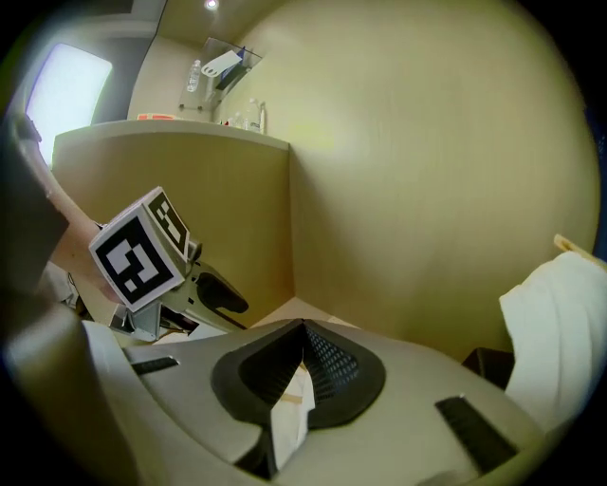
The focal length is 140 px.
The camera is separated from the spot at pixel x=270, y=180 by 15.0 inches.
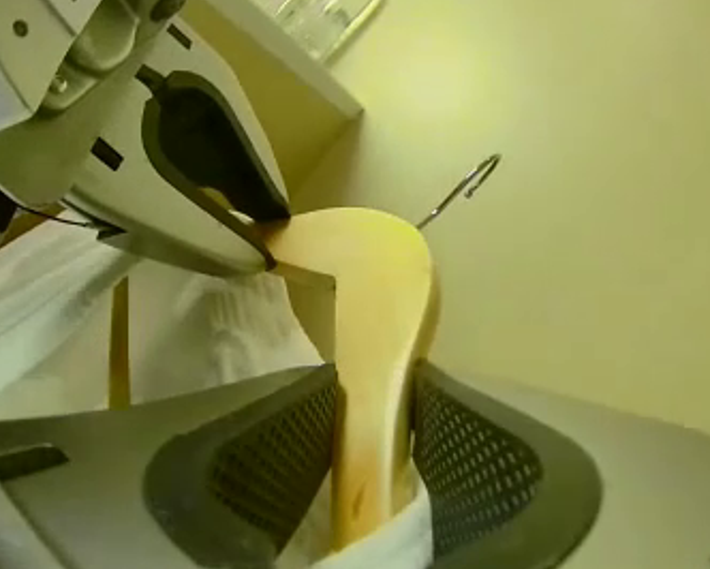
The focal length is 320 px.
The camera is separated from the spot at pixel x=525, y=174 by 13.6 inches.
